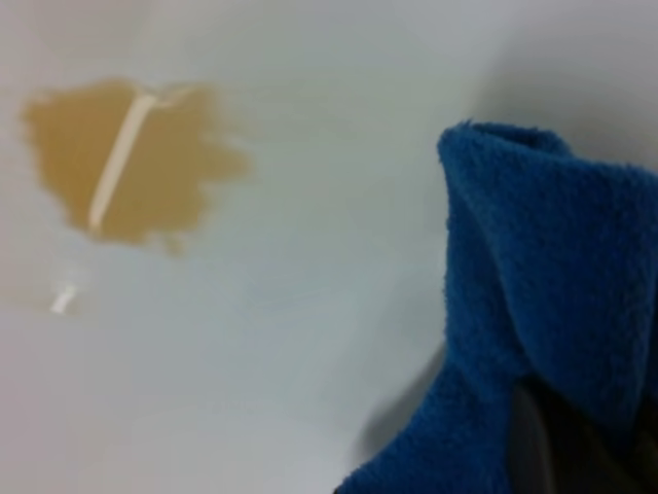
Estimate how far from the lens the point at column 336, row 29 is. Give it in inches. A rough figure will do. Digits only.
6

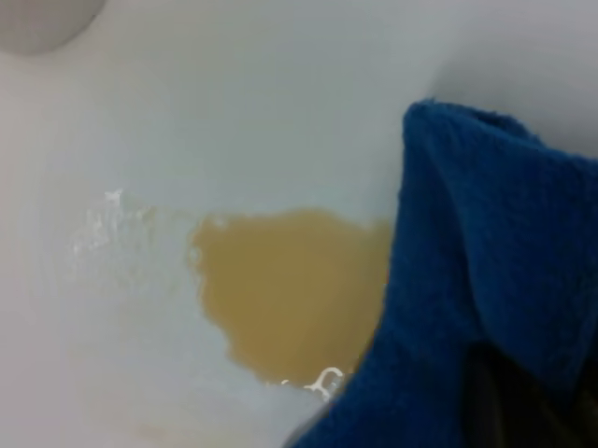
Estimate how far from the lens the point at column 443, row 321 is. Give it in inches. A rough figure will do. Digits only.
5

